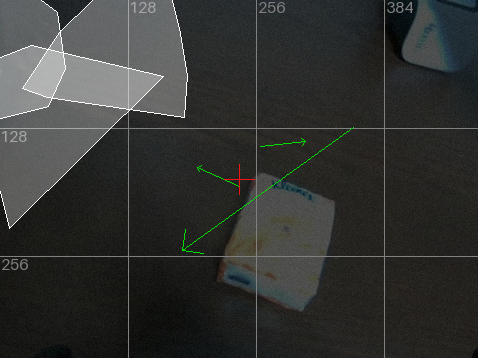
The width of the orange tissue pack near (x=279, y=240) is 2.0 inches.
